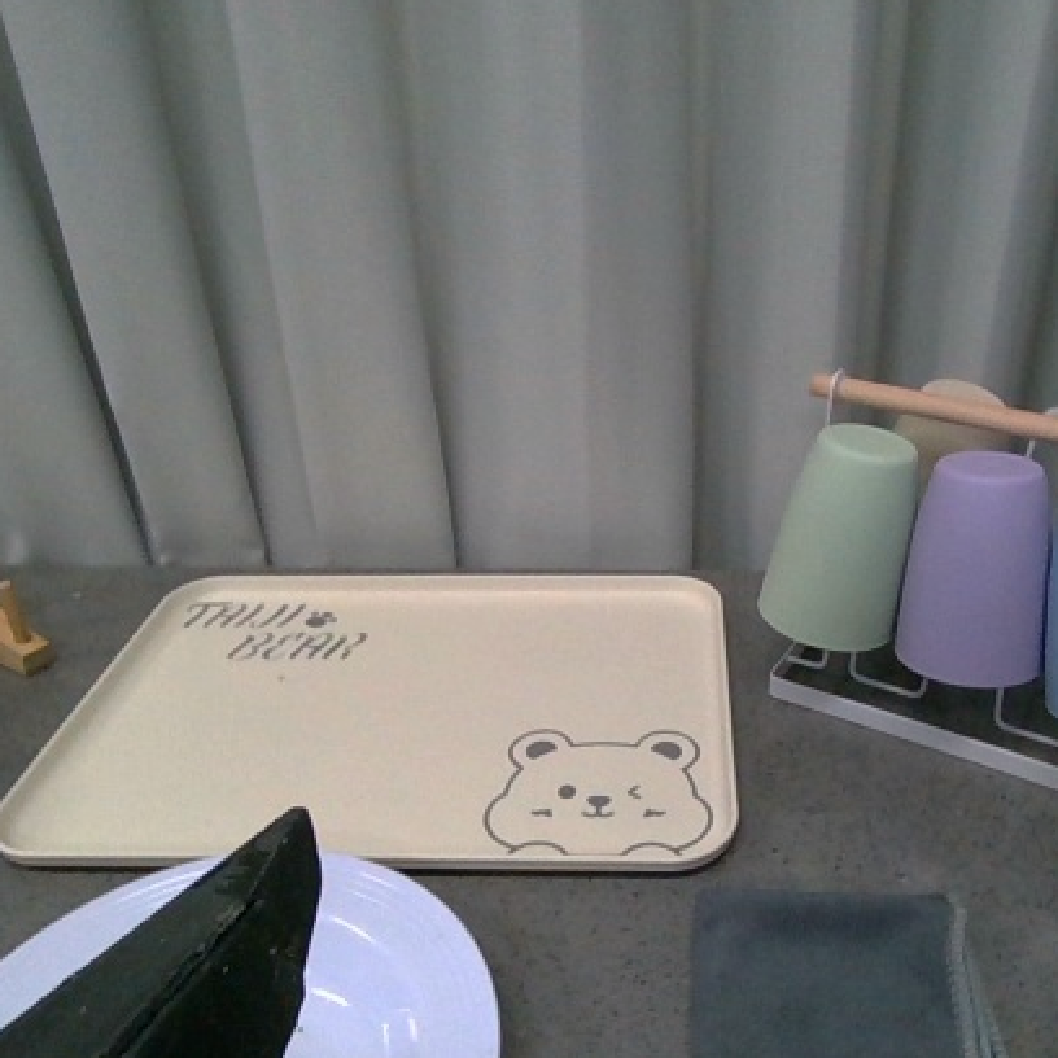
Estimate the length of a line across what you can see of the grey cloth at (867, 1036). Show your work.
Actual size ≈ 12.1 cm
Opposite edges: (692, 1032), (998, 1040)
Size in pixels = sqrt((998 - 692)^2 + (1040 - 1032)^2) = 306 px
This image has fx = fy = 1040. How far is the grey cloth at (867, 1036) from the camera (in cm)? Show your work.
Depth = focal length * actual size / size in pixels = 1040 * 12.1 / 306 = 41.1 cm
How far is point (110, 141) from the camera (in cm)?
60.2
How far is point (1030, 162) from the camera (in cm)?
62.1
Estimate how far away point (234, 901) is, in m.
0.083
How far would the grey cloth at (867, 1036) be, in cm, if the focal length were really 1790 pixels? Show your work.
Depth = focal length * actual size / size in pixels = 1790 * 12.1 / 306 = 70.8 cm
